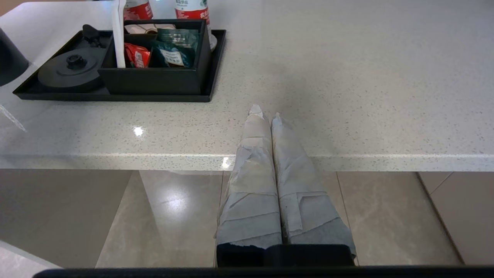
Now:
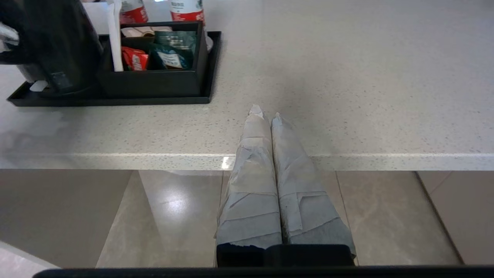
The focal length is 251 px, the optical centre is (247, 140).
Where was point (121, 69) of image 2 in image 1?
[123, 66]
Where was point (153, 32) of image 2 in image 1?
[156, 29]
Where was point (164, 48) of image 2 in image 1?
[166, 45]
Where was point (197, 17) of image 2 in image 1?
[201, 15]
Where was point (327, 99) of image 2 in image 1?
[329, 99]
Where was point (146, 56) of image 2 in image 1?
[148, 53]
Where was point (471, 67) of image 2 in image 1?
[473, 67]
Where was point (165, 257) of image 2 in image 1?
[165, 256]
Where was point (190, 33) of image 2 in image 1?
[193, 31]
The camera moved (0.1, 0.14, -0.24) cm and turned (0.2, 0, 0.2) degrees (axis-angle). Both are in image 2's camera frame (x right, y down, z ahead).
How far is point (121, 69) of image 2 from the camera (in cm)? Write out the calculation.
Same point in image 1: (123, 66)
Lens distortion: small
Corrected for the turn = (123, 66) rotated by (-0.2, 0, -0.2) degrees = (123, 67)
Parallax in x = 123 - 121 = 2 px, too small to triangulate
Depth by eye: about 41.5 cm
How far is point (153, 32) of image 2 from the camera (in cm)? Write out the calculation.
Same point in image 1: (156, 29)
Lens distortion: small
Corrected for the turn = (156, 29) rotated by (-0.2, 0, -0.2) degrees = (156, 30)
Parallax in x = 156 - 153 = 3 px, too small to triangulate
Depth by eye: about 43.9 cm
